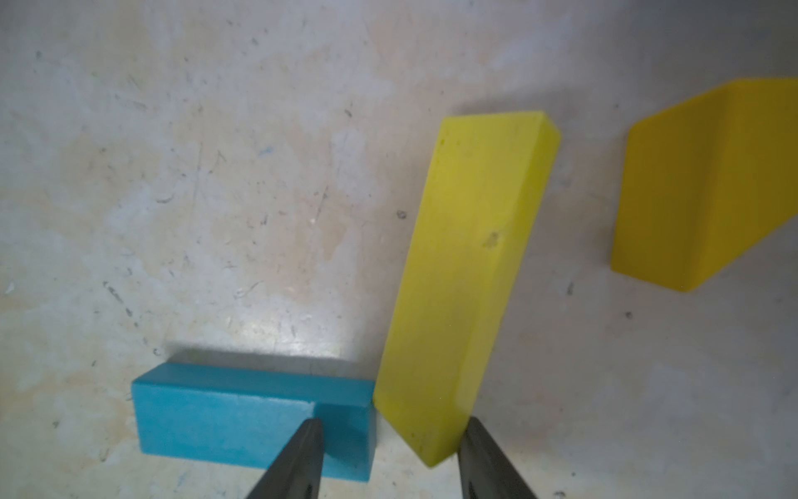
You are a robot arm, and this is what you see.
Question: Tell me the gap between the fingertips and the teal bar. Answer in a sentence.
Answer: The distance from the fingertips to the teal bar is 2.1 inches.

Question: Please report the up or down distance, in the wrist camera image, between the gripper's pointing line and the yellow block. Answer in a sentence.
Answer: In the tool frame, the up-or-down offset from the tool line to the yellow block is 3.0 inches up.

Question: Sideways, where's the yellow block compared to the fingertips? Answer in a sentence.
Answer: To be in line with the yellow block, the fingertips should slide 2.6 inches right.

